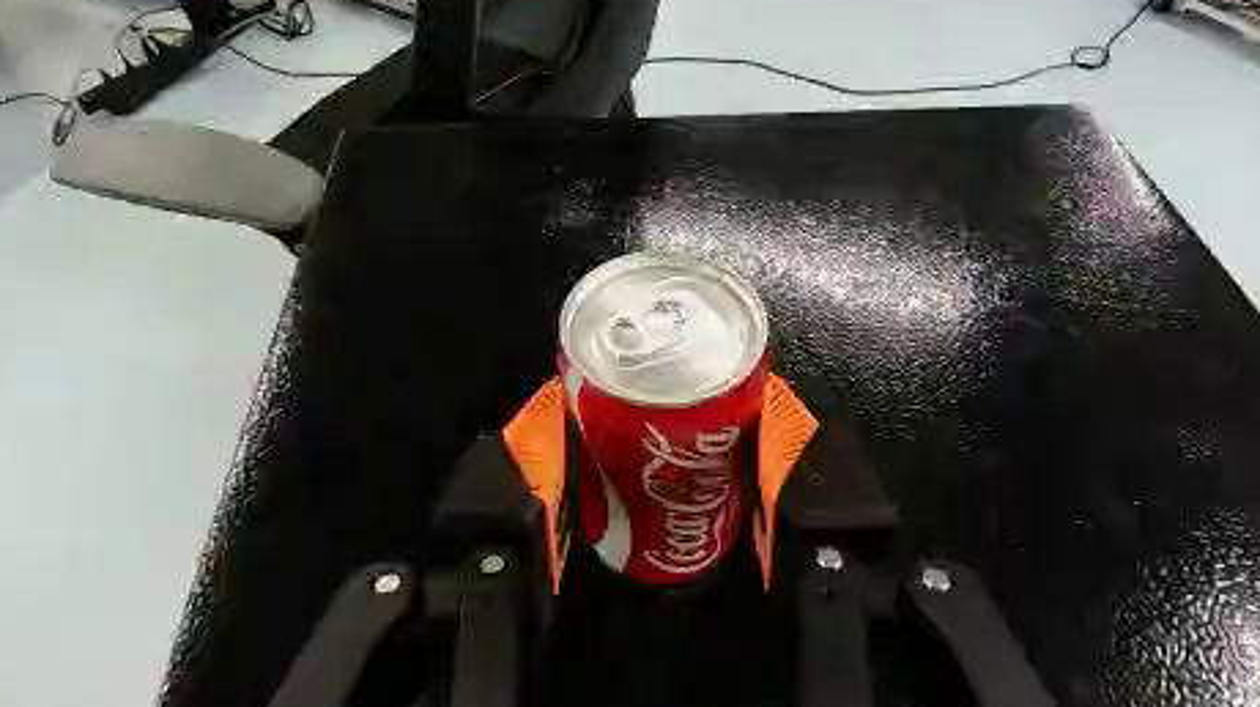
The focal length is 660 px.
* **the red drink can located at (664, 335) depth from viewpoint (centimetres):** 17.6
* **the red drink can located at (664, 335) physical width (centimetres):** 4.9
